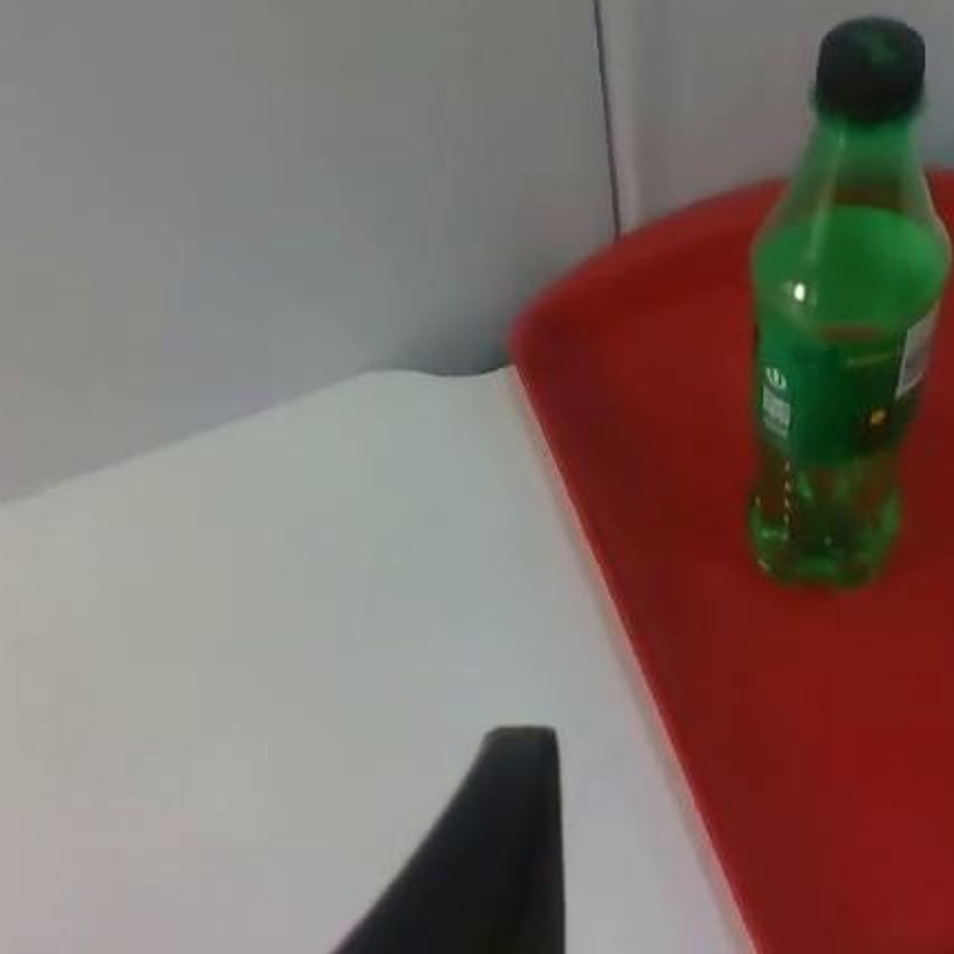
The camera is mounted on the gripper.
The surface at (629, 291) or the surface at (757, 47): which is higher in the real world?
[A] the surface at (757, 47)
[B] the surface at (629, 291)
A
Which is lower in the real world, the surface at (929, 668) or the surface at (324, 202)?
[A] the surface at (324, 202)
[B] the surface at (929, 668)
B
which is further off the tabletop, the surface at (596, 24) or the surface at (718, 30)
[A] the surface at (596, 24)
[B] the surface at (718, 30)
A
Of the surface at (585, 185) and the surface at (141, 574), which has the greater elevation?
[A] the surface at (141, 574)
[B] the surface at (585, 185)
B
